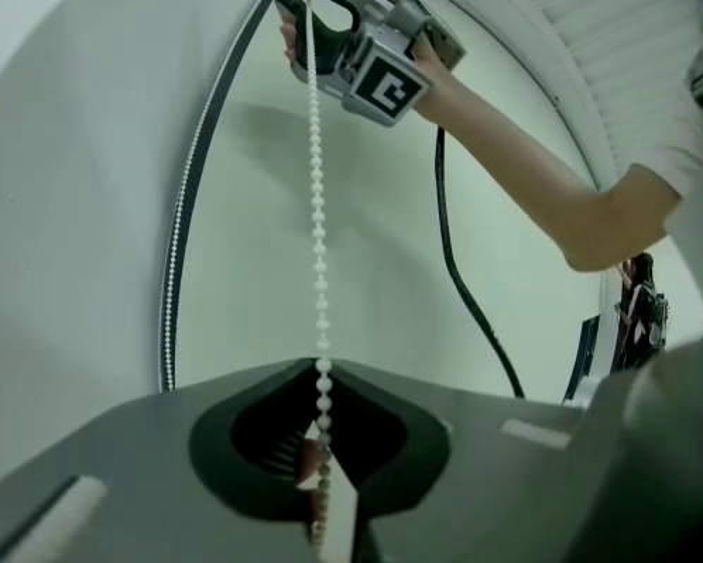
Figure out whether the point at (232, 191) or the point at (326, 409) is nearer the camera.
It's the point at (326, 409).
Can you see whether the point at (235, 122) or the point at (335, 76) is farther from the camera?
The point at (235, 122) is deeper.
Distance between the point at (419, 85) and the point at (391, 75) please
Roughly 2.5 cm.
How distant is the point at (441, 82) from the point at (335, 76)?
Looks like 9.7 cm.
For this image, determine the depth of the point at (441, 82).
The point at (441, 82) sits about 13.9 cm away.
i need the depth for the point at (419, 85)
The camera is 13.2 cm from the point at (419, 85).
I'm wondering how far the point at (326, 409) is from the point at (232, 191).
About 25.4 cm.
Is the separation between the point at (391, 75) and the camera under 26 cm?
yes
